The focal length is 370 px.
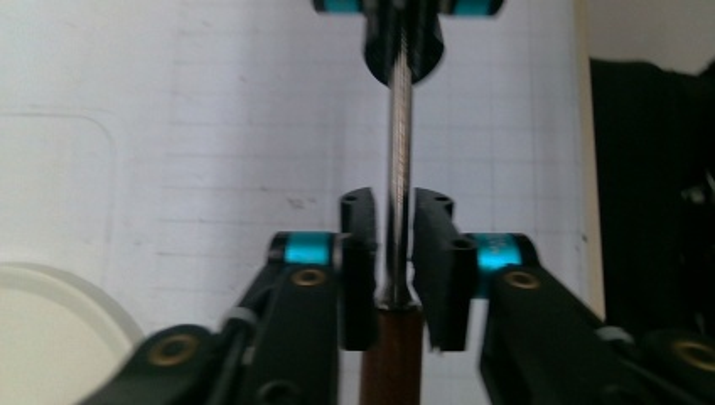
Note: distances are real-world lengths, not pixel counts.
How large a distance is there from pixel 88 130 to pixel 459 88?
224 mm

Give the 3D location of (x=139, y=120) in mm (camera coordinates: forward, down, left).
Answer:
(220, -49, 132)

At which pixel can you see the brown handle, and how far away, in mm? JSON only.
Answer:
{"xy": [392, 355], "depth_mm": 90}

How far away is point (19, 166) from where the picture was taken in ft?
0.722

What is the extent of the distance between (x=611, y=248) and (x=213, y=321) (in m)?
0.320

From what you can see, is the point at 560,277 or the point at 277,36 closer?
the point at 560,277

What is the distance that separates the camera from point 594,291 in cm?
19.9

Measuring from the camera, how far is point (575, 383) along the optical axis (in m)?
0.047

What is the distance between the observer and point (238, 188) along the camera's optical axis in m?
0.212

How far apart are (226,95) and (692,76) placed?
0.386 m

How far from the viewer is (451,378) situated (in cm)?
19.4

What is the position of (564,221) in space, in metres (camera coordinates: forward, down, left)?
(0.202, 0.011, -0.114)

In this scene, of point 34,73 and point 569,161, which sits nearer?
point 569,161

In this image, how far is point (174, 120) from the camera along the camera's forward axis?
0.717 ft

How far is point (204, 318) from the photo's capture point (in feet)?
0.670

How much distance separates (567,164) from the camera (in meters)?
0.206

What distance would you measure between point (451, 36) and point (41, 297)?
0.275 metres

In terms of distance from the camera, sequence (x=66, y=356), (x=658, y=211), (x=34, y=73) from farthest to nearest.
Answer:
(x=658, y=211) → (x=34, y=73) → (x=66, y=356)
